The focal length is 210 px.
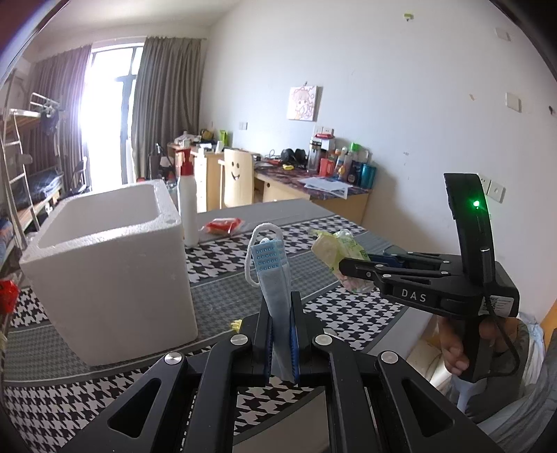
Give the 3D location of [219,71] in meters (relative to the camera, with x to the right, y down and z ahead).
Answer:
(-0.889, -2.489, 2.300)

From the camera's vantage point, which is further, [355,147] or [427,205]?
[355,147]

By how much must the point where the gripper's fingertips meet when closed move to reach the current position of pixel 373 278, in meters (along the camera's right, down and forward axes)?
(0.086, -0.002, 0.053)

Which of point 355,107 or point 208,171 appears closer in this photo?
point 355,107

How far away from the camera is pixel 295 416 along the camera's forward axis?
0.169m

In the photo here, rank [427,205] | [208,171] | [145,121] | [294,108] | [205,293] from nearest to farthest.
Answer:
[205,293]
[427,205]
[294,108]
[208,171]
[145,121]

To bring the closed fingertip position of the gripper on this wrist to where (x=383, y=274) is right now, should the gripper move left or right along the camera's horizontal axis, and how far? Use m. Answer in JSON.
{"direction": "right", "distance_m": 0.090}

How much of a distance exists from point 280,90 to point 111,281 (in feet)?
6.658

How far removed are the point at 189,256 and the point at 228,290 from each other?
125mm

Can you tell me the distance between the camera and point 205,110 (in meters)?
2.846

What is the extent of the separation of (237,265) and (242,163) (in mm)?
948

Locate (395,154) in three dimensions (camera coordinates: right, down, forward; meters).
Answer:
(0.680, -0.519, 1.050)

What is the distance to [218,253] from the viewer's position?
0.418m

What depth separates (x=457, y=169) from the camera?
79.6 centimetres

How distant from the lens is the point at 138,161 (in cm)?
280.1

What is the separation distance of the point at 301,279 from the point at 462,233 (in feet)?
0.952

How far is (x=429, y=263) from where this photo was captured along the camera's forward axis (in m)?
0.182

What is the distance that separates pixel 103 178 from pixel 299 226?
3807mm

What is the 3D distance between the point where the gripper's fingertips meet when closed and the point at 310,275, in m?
0.271

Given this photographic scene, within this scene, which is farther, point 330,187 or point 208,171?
point 208,171

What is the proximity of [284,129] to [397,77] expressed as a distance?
1064mm

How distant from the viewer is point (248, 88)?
190.6cm

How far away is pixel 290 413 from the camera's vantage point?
173mm

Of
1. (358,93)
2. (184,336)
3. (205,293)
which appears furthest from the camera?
(358,93)

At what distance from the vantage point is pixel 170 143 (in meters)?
2.888

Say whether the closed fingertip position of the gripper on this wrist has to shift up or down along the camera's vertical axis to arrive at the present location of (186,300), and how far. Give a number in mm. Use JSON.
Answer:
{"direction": "down", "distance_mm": 25}

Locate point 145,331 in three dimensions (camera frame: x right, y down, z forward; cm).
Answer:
(-14.5, 9.6, 18.4)
